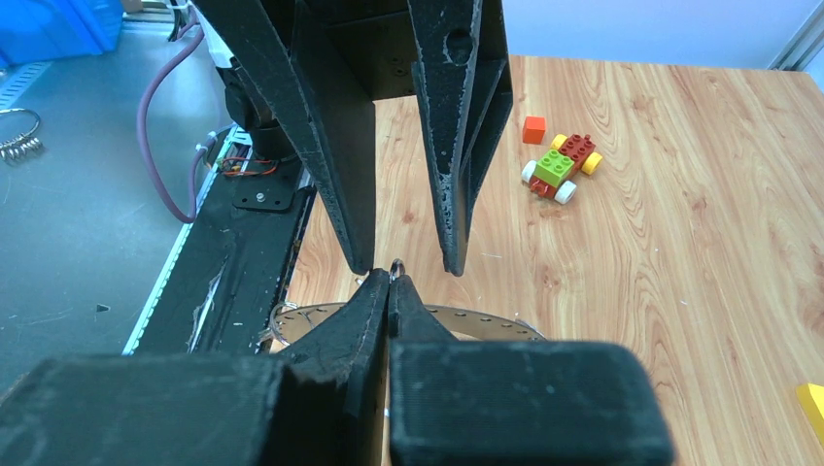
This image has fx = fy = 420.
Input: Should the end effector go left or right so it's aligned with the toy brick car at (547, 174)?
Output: Right.
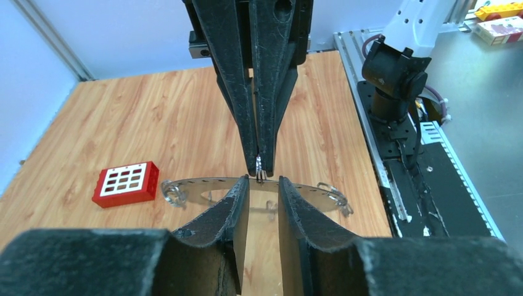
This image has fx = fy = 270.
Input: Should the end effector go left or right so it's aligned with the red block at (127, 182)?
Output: Left.
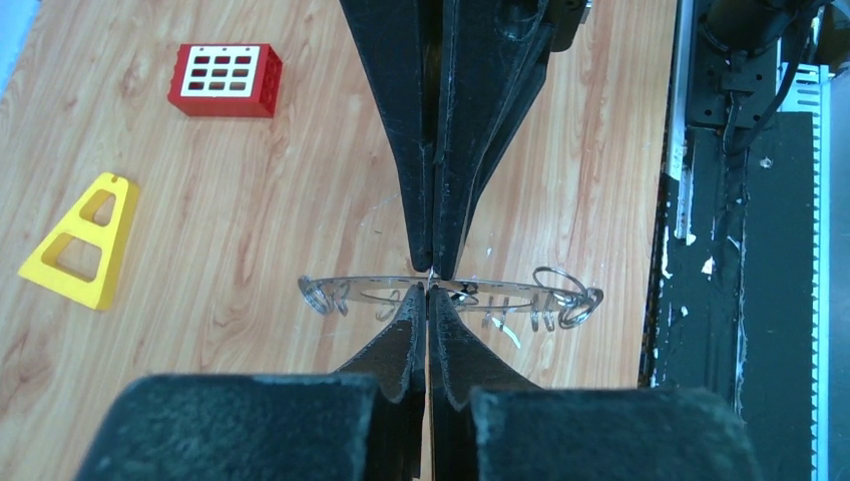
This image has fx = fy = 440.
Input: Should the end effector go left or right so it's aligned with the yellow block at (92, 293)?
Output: Left.
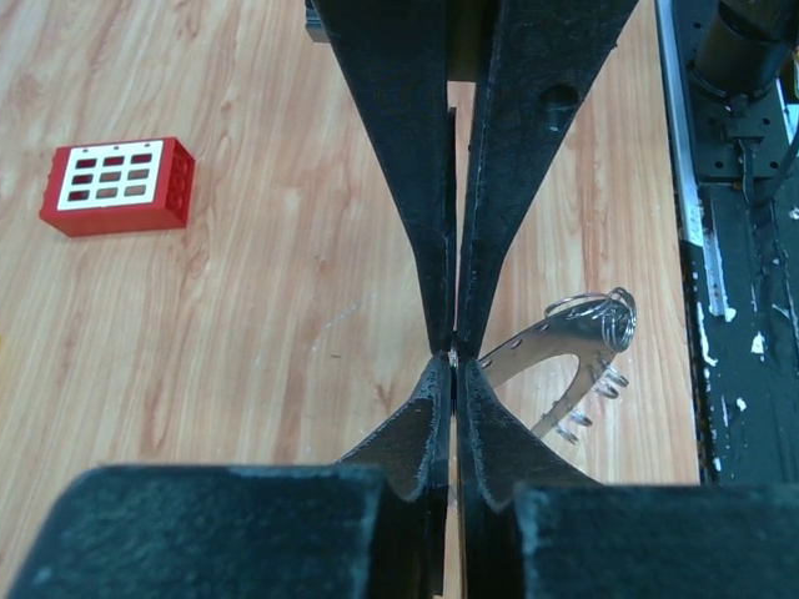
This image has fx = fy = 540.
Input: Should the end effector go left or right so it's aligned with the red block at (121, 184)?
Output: Left.
